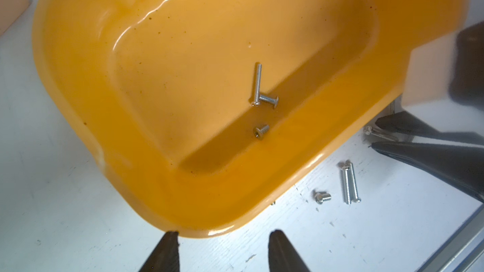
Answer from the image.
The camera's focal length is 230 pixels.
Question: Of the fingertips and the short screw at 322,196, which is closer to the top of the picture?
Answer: the short screw at 322,196

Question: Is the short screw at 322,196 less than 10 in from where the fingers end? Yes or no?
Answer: yes

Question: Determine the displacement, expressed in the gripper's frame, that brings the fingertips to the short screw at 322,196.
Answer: 3.3 in right; 2.5 in down; 3.3 in forward

